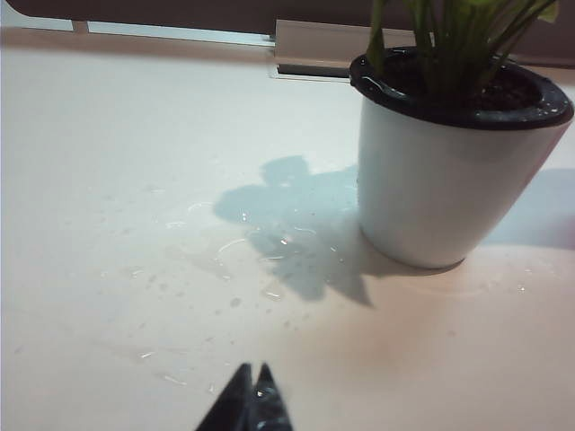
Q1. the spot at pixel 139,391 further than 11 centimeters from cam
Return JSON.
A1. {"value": true}

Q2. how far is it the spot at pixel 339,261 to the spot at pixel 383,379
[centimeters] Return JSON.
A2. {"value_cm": 10}

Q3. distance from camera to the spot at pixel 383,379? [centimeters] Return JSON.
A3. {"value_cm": 23}

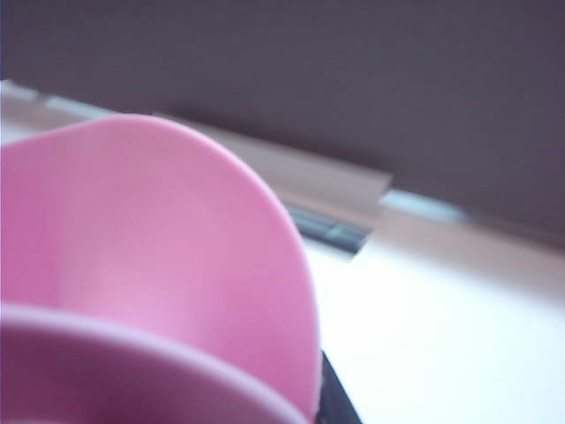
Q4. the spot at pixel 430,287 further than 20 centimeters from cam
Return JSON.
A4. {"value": true}

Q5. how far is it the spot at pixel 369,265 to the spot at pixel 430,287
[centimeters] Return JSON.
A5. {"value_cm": 7}

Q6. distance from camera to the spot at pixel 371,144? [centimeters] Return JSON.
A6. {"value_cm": 51}

